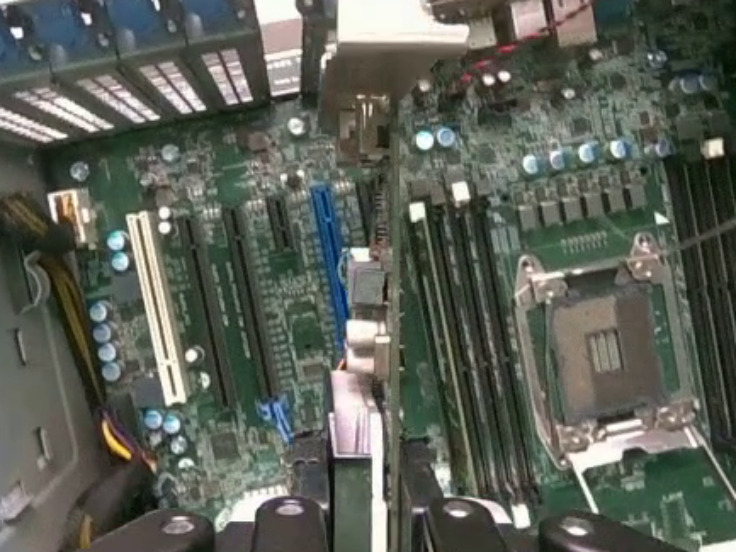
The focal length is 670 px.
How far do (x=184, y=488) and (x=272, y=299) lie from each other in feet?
0.32

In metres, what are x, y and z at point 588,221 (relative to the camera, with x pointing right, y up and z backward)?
(0.102, 0.025, -0.317)

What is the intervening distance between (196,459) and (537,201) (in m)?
0.20

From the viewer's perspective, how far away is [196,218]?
0.965ft

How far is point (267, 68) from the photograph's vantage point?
241 millimetres

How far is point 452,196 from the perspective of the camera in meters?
0.30

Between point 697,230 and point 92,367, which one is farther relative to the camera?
point 697,230

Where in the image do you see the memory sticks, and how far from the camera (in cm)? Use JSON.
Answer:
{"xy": [458, 354], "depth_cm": 31.1}

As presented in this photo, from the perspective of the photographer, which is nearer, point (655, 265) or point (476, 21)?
point (476, 21)

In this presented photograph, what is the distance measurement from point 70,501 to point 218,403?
7.2 cm

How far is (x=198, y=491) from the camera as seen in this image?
307mm

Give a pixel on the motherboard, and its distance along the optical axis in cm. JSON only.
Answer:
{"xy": [594, 235], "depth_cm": 31.8}

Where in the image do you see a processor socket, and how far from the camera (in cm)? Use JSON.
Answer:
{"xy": [612, 342], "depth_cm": 32.2}

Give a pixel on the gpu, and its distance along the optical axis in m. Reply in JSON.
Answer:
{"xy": [357, 522], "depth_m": 0.131}

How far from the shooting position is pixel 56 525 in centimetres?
24.2

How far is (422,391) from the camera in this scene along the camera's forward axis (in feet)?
1.03

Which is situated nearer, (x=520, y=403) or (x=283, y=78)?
(x=283, y=78)

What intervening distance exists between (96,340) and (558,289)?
0.21m

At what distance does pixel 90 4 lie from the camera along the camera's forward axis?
18.2 cm

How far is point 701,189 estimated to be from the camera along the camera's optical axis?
0.32 m

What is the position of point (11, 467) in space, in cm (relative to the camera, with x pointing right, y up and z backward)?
(-12.0, -6.5, -21.8)
